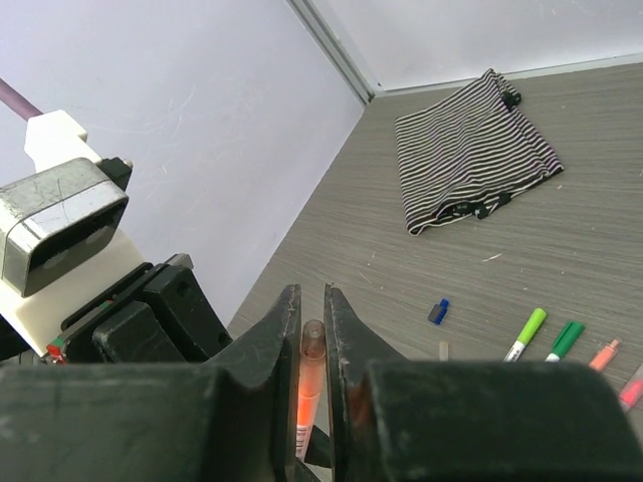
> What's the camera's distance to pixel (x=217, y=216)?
That's 78.7cm.
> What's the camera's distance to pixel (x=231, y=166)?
That's 78.3cm.
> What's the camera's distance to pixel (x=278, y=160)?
That's 84.6cm.
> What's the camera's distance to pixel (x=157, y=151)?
That's 69.2cm.
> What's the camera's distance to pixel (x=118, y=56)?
That's 62.6cm.
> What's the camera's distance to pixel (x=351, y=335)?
That's 9.4cm.
